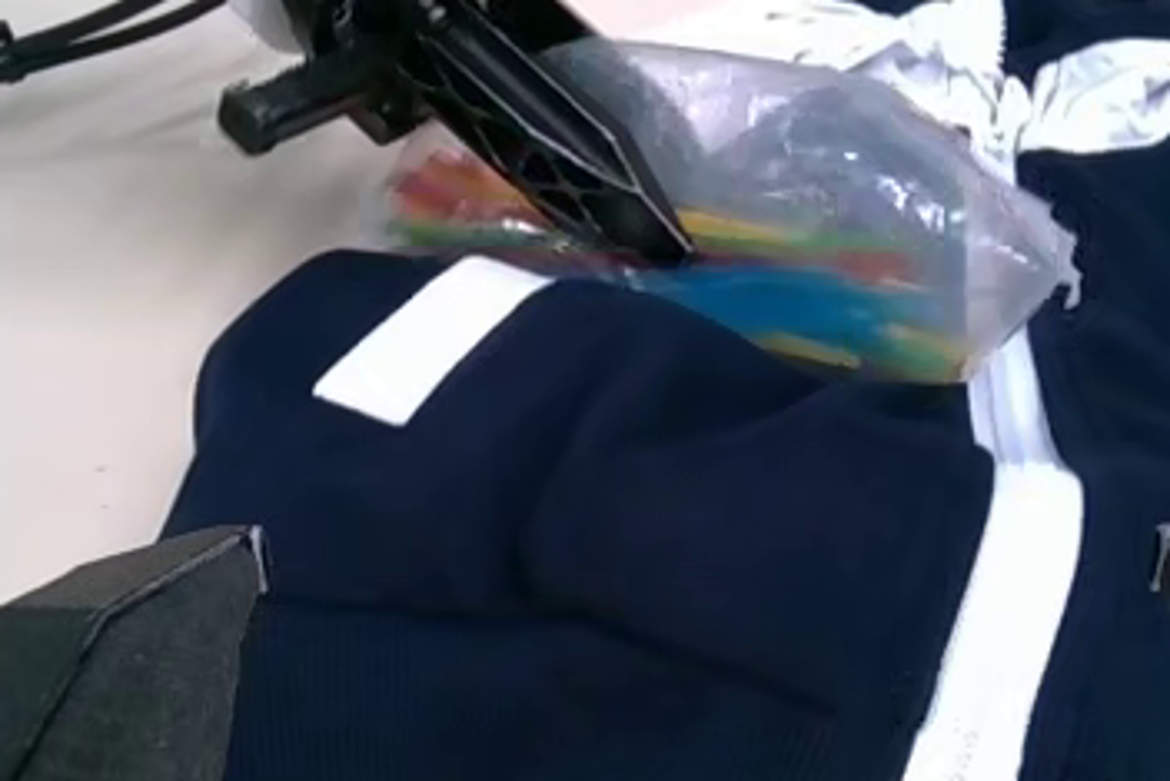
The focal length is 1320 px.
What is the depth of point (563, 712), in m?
0.217
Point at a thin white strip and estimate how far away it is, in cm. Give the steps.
Pixel: (413, 350)
Edge pixels: (353, 410), (503, 264)
Size in the image = √((503 − 353)² + (410 − 264)²) = 209 px
Physical size ≈ 4.2 cm
Distance from the camera = focal length × physical size ÷ size in the image = 1320 × 4.2 ÷ 209 = 26.5 cm
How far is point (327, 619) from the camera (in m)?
0.228
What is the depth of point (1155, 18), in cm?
41.9
